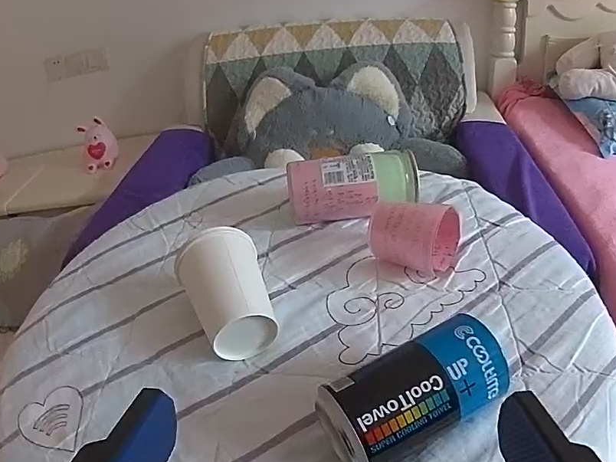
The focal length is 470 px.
<question>With a depth crop keeping only points closer than some threshold, which of the cup or the plush cat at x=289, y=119 could be kept while the other is removed?</question>
<answer>the cup</answer>
<question>If a flash went off at the camera, which object would its light reach last, the plush cat or the cup?</question>
<answer>the plush cat</answer>
